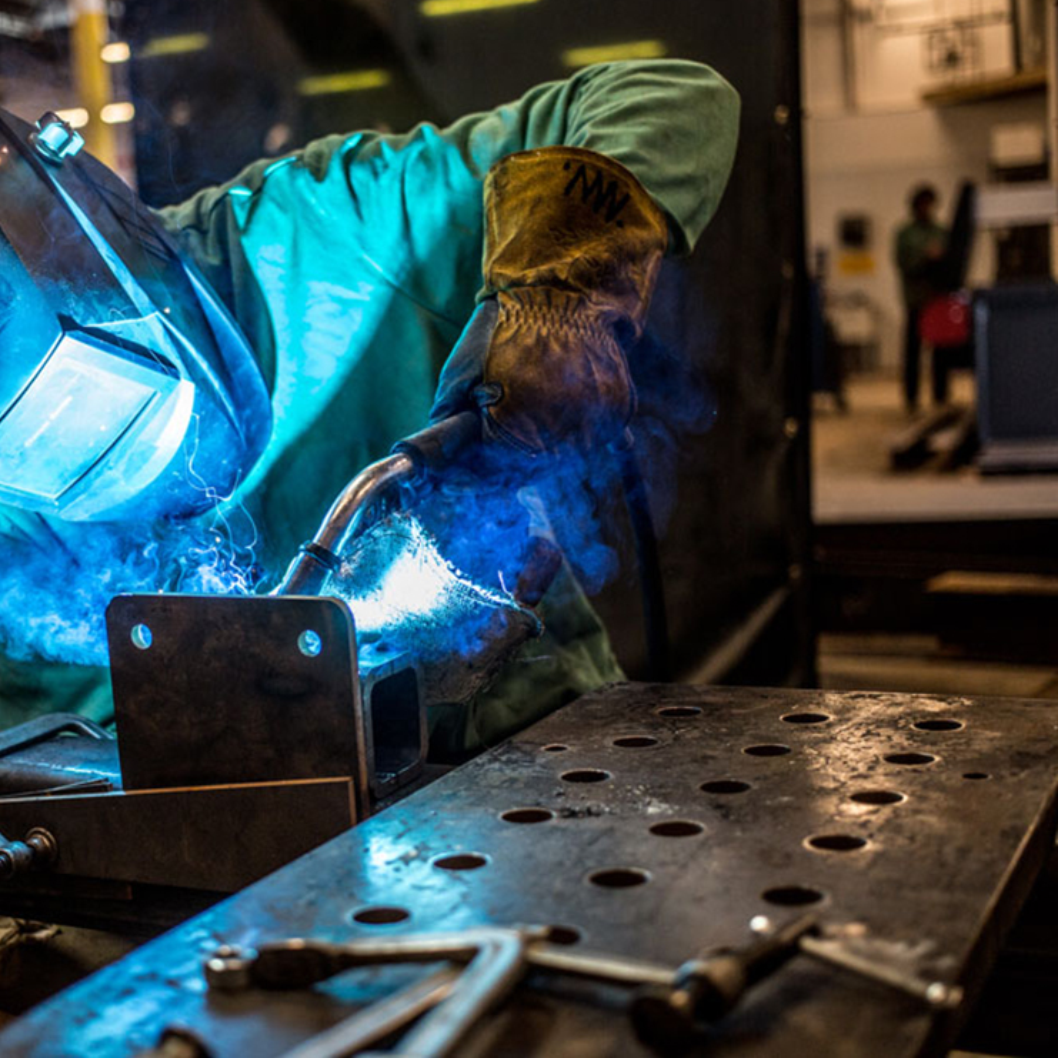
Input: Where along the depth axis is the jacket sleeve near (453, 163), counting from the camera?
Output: Roughly 156.3 centimeters.
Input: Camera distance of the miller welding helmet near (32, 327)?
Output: 121.4 centimeters from the camera.
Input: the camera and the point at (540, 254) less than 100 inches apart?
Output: yep
